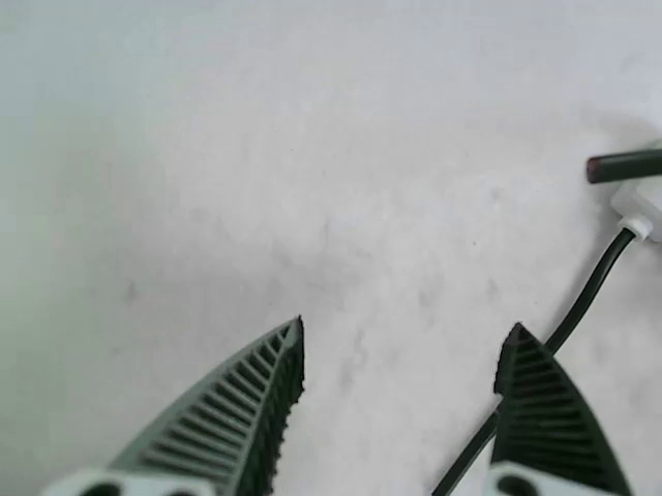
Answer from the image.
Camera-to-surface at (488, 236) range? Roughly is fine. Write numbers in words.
Twenty-one centimetres
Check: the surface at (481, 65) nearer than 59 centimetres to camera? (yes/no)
Yes
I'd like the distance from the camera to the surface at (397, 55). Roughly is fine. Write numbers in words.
Twenty-four centimetres
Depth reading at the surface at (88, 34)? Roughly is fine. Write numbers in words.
Twenty-five centimetres
